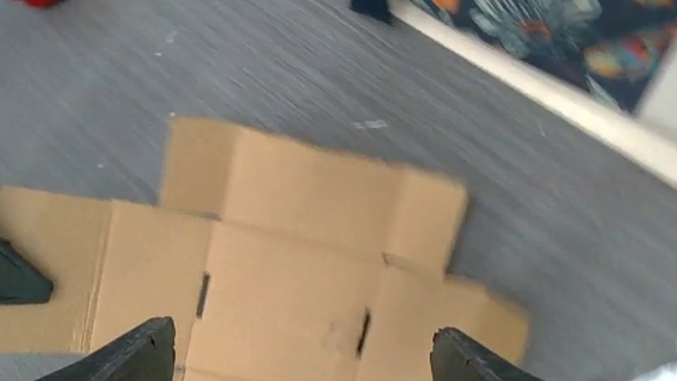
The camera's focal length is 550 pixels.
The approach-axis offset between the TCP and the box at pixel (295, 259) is 15 cm.
